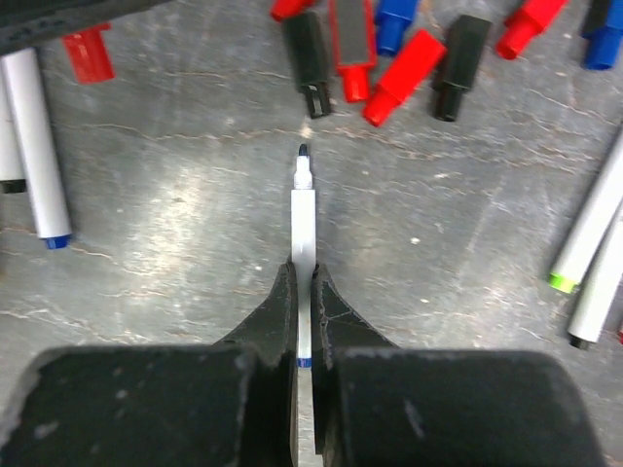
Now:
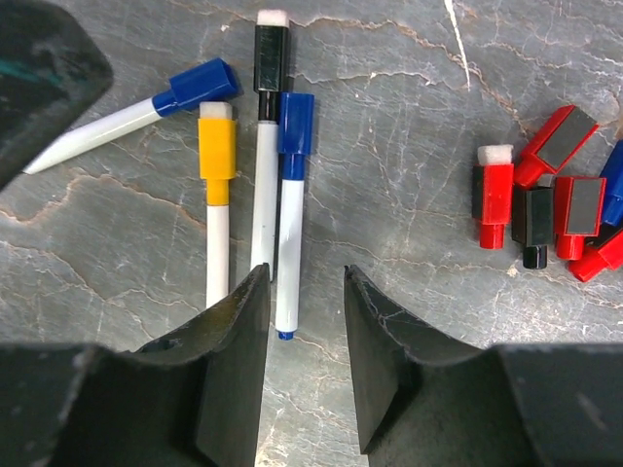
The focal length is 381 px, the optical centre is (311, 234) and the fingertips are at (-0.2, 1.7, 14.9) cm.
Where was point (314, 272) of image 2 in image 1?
[79, 165]
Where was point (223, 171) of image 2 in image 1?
out of view
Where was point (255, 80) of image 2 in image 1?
out of view
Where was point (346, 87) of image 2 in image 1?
out of view
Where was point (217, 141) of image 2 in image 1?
out of view
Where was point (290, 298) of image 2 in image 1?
[50, 200]
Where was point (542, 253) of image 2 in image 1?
[321, 95]
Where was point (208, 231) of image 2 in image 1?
out of view
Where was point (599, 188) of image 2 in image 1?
[363, 5]
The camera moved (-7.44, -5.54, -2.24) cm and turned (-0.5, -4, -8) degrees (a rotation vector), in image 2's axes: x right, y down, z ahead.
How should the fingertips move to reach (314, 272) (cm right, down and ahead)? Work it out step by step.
In image 1: (79, 165)
Lens distortion: small
Without the rotation = (79, 165) rotated by (0.5, 4, 8) degrees = (125, 136)
Parallax in x = 125 - 314 = -189 px
Pixels from centre = 125 - 311 = -186 px
Depth = (focal length · move right - pixels from centre · move ahead) / parallax = (381 · (-7.44) - (-186) · (-2.24)) / (-189) = (-2834.64 - 416.64) / (-189) = -3251.28 / (-189) = 17.2 cm
Right of the camera = (x - centre x) · depth / focal length = (314 - 311) · 17.2 / 381 = 0.1 cm
Down from the camera = (y - centre y) · depth / focal length = (272 - 234) · 17.2 / 381 = 1.7 cm
Offset = (right, down, depth) - fingertips = (0.1, 1.7, 17.2) - (-0.2, 1.7, 14.9) = (0.3, 0.0, 2.3) cm
If I closed now, would that point be between the fingertips? maybe
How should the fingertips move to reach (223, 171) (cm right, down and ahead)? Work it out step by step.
In image 1: out of view, so can't triangulate
Depth by eye ≈ 15.4 cm
Right of the camera = (x - centre x) · depth / focal length = (223 - 311) · 15.4 / 381 = -3.6 cm
Down from the camera = (y - centre y) · depth / focal length = (171 - 234) · 15.4 / 381 = -2.5 cm
Offset = (right, down, depth) - fingertips = (-3.6, -2.5, 15.4) - (-0.2, 1.7, 14.9) = (-3.4, -4.2, 0.5) cm
If I closed now, would that point be between the fingertips? no
